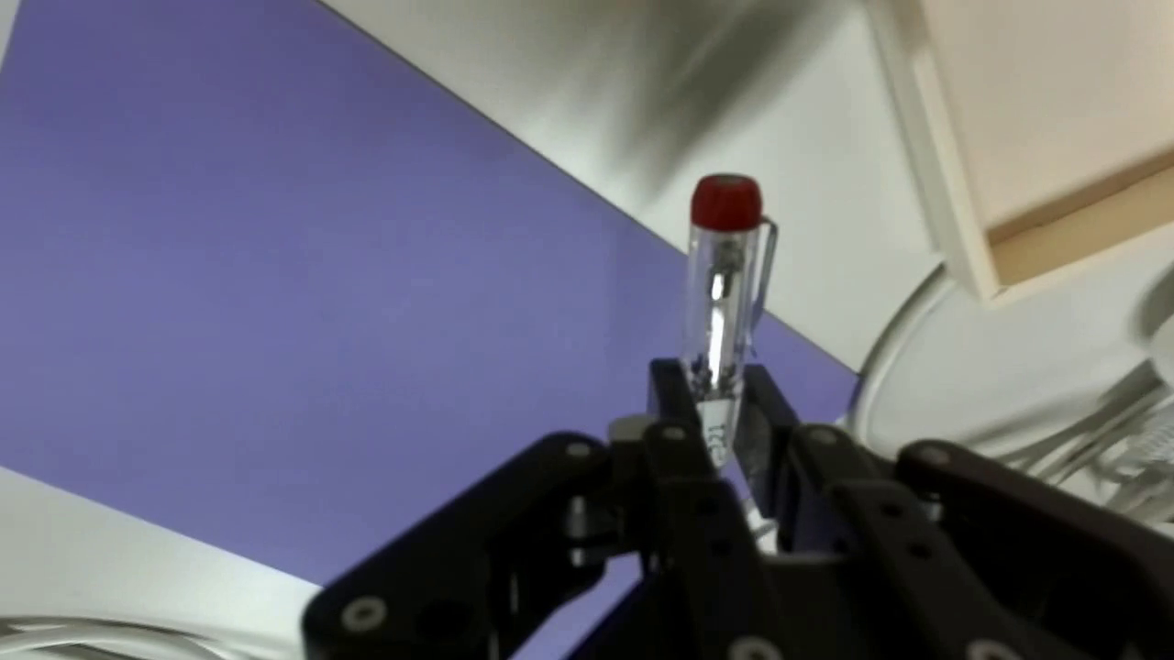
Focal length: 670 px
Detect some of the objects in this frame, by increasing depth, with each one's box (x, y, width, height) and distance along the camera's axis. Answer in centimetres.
wooden tray: [869, 0, 305, 301]; 22.3 cm
purple paper sheet: [0, 0, 683, 581]; 25.9 cm
white cable: [846, 266, 109, 179]; 27.0 cm
white cable: [1036, 385, 134, 100]; 30.2 cm
white cable: [1104, 468, 65, 47]; 31.0 cm

